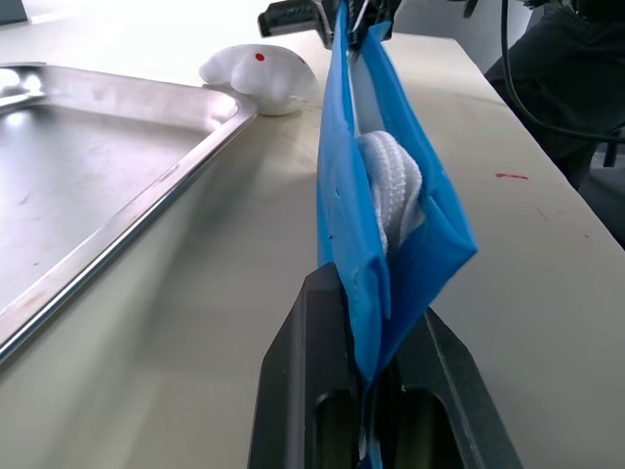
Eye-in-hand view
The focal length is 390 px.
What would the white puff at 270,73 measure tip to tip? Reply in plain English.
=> Estimated 2.7 inches.
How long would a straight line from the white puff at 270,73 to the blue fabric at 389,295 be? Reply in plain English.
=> ~9.2 inches
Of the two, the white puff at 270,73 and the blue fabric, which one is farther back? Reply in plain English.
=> The white puff, by depth.
